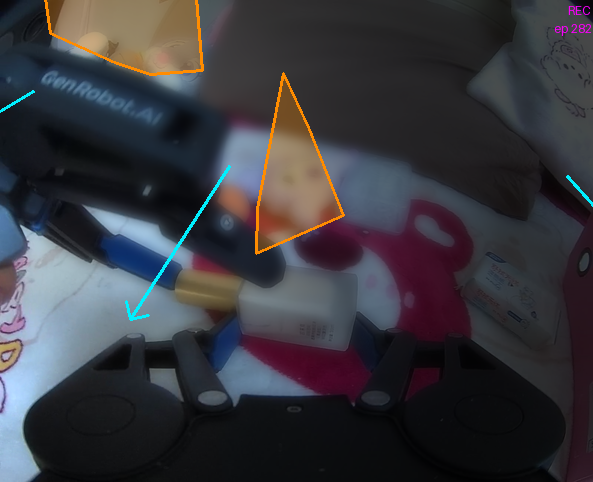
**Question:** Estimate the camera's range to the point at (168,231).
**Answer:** It's 76 mm away.

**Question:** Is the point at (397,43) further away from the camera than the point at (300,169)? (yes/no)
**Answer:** yes

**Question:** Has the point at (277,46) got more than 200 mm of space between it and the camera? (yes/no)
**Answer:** yes

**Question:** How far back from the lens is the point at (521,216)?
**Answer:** The depth is 221 mm.

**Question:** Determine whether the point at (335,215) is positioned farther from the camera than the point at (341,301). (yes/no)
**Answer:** yes

